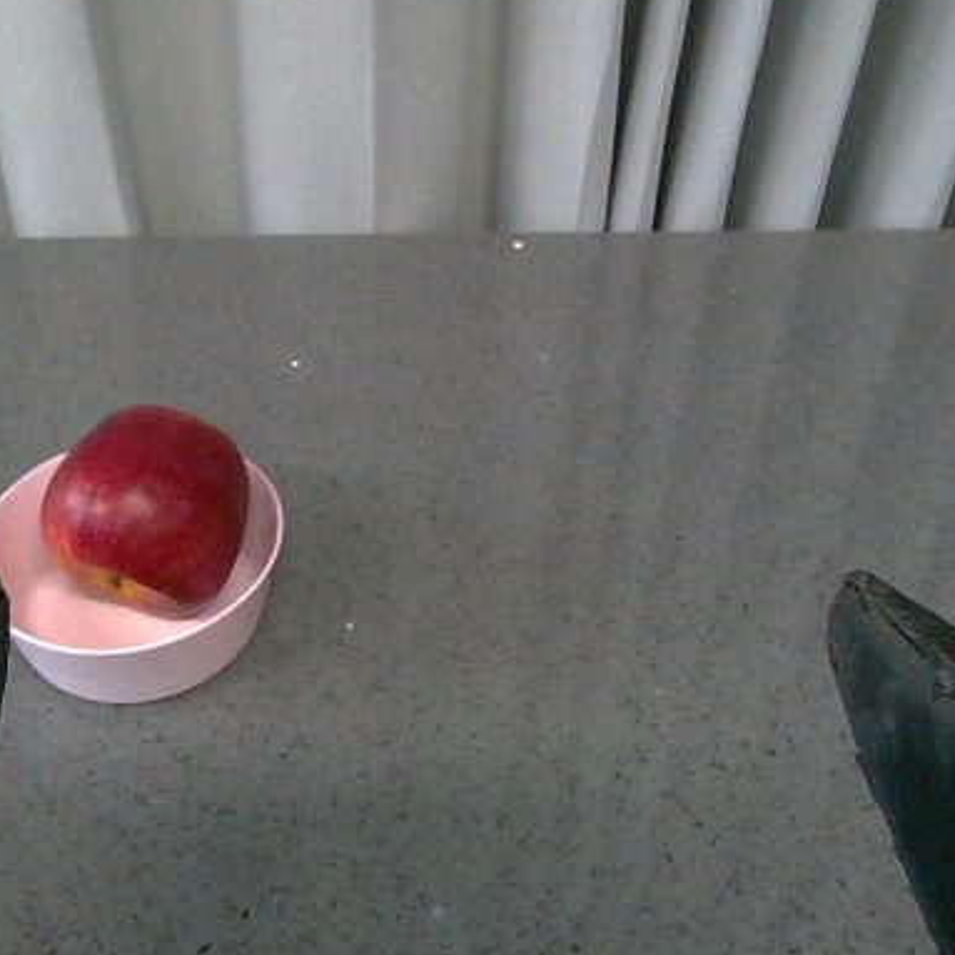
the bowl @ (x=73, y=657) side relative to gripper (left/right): left
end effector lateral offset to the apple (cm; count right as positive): -7.9
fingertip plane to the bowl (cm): 17.4
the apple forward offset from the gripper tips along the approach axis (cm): 21.7
